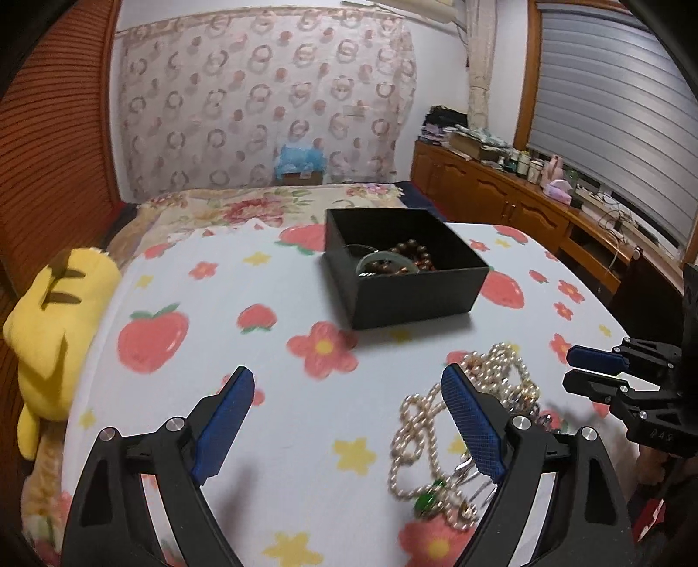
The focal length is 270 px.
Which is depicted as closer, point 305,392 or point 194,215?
point 305,392

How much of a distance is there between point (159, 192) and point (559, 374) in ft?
7.879

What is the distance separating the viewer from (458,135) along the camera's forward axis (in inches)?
60.50

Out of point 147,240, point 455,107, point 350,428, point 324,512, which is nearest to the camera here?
point 324,512

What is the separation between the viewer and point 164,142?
1.395 meters

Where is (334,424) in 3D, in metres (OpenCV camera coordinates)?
(-0.009, 0.084, 0.162)

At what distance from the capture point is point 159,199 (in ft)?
3.358

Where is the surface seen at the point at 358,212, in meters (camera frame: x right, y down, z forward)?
(0.011, -0.094, 0.289)

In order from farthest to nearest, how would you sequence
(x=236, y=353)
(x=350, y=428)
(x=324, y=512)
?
1. (x=236, y=353)
2. (x=350, y=428)
3. (x=324, y=512)

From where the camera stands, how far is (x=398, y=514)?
0.117 m

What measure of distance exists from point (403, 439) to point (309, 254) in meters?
0.227

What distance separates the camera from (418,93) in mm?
1715

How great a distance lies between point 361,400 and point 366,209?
0.669 ft

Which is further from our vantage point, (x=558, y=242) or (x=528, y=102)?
(x=528, y=102)

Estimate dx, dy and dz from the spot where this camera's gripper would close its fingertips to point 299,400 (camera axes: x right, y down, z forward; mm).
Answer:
(-33, 37, 43)

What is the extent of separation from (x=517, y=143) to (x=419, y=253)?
1939 millimetres

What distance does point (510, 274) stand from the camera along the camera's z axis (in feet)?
1.069

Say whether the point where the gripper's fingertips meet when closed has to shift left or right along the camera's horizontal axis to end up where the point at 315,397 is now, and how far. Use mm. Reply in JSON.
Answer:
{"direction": "left", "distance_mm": 23}

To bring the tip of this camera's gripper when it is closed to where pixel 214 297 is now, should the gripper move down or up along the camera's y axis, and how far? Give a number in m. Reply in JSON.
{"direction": "up", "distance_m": 0.034}

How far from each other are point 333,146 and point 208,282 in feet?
6.564

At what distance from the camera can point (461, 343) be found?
226 millimetres

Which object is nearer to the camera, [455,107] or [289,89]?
[289,89]

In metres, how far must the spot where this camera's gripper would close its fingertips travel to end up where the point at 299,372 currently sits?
0.073

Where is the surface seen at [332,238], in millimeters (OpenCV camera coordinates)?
(-16, -57, 260)

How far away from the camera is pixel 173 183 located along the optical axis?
1.625 meters

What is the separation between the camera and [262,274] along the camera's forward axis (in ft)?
0.906

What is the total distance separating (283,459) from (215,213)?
1.167 meters
